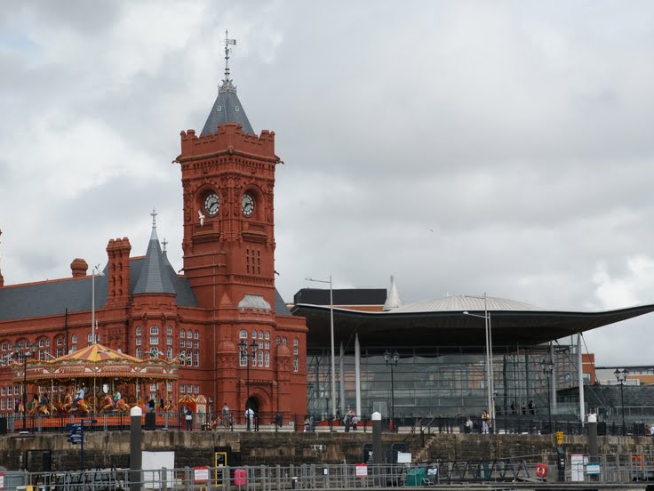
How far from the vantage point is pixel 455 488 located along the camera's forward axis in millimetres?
71491

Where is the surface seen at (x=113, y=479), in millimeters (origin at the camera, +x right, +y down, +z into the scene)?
(-10077, 11040, 69320)

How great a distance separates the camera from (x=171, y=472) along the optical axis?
251 ft

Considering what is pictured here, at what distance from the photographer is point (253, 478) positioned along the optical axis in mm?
69885

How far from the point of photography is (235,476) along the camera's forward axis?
71332 mm

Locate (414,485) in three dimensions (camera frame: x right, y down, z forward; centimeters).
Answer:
(474, 1298, 7952)

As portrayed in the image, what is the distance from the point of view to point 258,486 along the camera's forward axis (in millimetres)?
77151

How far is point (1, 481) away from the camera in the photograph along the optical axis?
64.0 metres

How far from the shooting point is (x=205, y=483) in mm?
71850

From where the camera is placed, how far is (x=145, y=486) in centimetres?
7213

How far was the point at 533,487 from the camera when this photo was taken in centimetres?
7764
